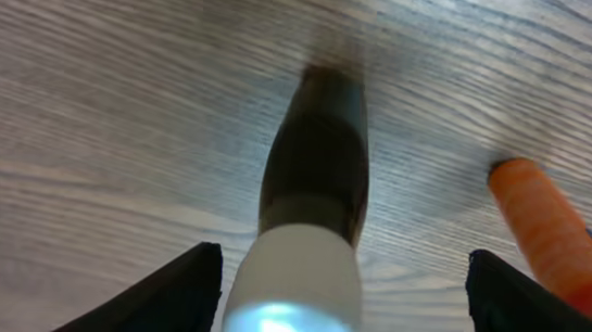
Operator: Give the two-axis move, ignoring depth, that centers the gripper on the orange plastic tube. Answer in meters. Roughly is fine.
Robot: right 0.08 meters, down 0.02 meters
Operator: How much does the wrist need to advance for the fingertips to be even with the orange plastic tube, in meters? Roughly is fine.
Robot: 0.02 meters
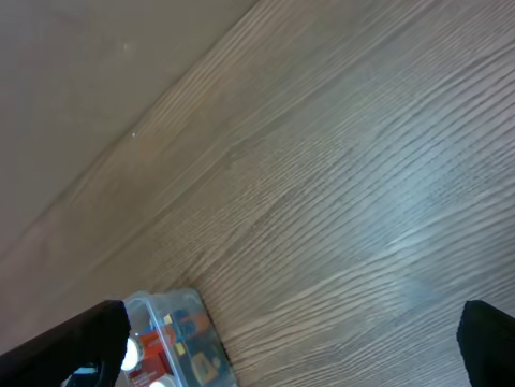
Operator: Give the two-axis move, ignoring depth, that centers the gripper on the container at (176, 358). Answer in meters. Roughly is fine.
Robot: left 0.14 meters, down 0.28 meters
Operator: How much does the wrist need to advance for the fingertips to be even with the container, in meters? Roughly is fine.
Robot: 0.22 meters
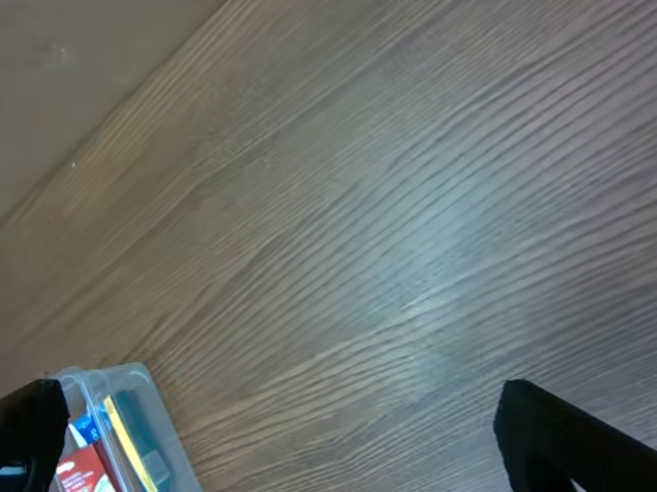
Operator: How much does the wrist need to advance for the fingertips to be even with the container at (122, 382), in meters? Roughly is fine.
Robot: 0.30 meters
